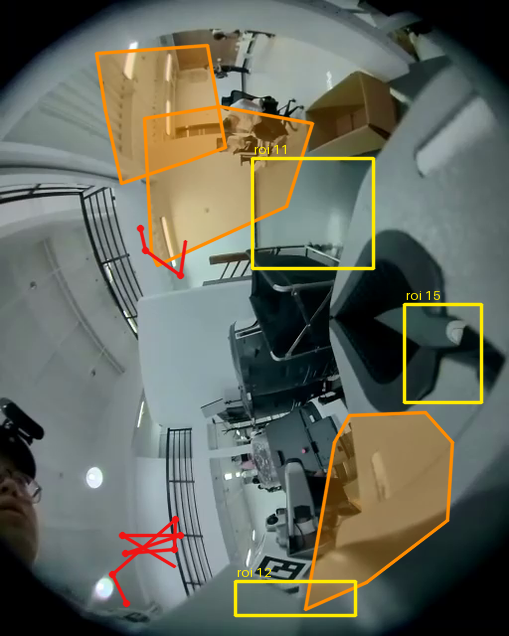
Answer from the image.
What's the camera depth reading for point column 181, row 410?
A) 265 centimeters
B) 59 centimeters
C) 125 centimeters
A
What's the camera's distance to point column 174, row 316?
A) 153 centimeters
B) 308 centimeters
A
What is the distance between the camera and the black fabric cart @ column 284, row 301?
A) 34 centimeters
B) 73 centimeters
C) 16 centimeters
B
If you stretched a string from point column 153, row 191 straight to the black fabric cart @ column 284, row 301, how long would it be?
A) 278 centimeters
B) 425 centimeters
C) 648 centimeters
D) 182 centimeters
B
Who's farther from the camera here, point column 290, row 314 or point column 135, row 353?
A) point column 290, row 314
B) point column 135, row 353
B
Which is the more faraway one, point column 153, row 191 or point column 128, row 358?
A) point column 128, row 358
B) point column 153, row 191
A
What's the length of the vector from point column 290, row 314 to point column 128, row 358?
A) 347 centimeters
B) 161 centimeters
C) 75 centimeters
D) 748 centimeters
D
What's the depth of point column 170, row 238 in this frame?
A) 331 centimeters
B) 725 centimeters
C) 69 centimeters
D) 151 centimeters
A
